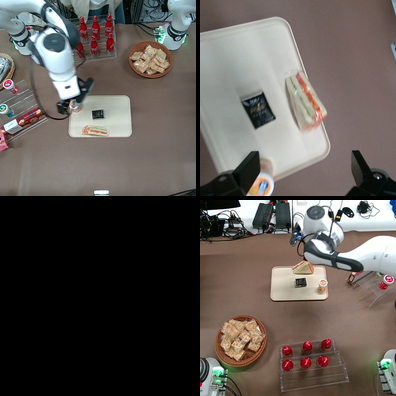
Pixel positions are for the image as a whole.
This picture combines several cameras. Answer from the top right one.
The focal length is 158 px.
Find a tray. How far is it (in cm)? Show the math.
Position in the image: (225, 61)
Edges: (226, 27), (278, 180)
Size in the image = √((278 − 226)² + (180 − 27)²) = 162 px
True size ≈ 39.0 cm
Distance from the camera = focal length × true size / size in the image = 158 × 39.0 / 162 = 38.0 cm
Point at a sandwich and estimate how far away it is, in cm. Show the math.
Position in the image: (305, 101)
Edges: (294, 74), (316, 128)
Size in the image = √((316 − 294)² + (128 − 74)²) = 58 px
True size ≈ 15.0 cm
Distance from the camera = focal length × true size / size in the image = 158 × 15.0 / 58 = 40.9 cm
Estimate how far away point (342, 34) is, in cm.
43.8
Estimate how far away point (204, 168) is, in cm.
35.6
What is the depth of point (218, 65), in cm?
35.9
